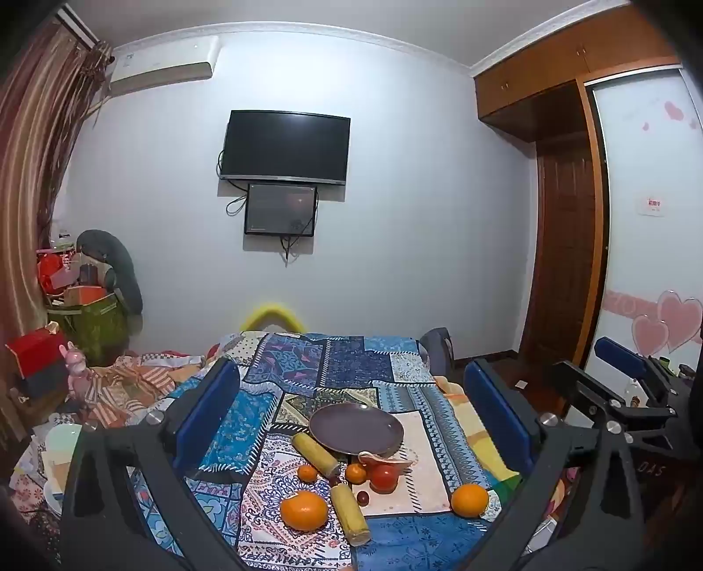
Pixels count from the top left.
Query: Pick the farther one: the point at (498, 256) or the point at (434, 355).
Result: The point at (498, 256).
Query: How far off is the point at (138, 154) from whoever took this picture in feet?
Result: About 3.8 ft.
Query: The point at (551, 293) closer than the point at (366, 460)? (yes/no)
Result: No.
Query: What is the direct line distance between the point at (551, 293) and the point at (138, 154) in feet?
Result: About 10.5 ft.
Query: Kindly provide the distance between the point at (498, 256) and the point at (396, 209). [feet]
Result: About 3.2 ft.
